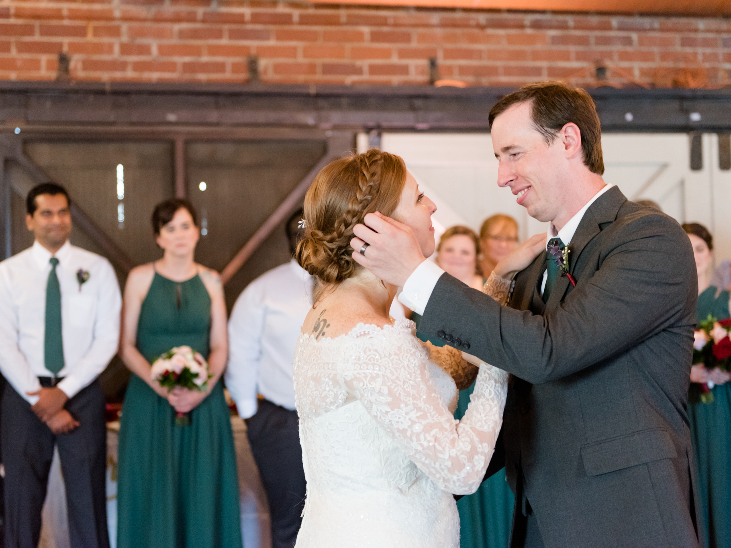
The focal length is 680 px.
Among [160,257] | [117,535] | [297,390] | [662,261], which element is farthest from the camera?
[160,257]

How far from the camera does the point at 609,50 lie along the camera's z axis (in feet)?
17.5

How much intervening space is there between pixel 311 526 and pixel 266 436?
236cm

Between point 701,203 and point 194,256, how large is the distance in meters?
3.69

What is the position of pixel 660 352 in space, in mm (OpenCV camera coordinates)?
(683, 181, 1577)

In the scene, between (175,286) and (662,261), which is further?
(175,286)

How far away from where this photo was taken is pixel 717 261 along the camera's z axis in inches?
194

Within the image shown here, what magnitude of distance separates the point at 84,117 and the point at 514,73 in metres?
3.11

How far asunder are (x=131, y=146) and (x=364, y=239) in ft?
11.4

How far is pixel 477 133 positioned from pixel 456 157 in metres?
0.22

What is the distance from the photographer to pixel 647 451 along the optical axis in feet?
4.94

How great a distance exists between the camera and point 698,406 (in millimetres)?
4002

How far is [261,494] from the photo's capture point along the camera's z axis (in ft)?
14.6

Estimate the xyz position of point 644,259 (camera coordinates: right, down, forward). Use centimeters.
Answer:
(62, -3, 151)

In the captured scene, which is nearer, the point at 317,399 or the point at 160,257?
the point at 317,399

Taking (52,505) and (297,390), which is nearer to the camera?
(297,390)

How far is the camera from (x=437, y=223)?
15.7ft

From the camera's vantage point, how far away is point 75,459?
3850 millimetres

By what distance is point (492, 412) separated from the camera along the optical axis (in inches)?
63.9

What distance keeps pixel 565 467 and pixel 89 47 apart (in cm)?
449

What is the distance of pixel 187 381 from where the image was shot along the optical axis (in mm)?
3850

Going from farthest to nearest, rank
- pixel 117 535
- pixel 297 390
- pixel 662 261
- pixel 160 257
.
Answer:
pixel 160 257 > pixel 117 535 > pixel 297 390 > pixel 662 261

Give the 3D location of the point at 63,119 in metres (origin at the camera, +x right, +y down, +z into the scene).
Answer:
(-1.95, -1.00, 4.38)
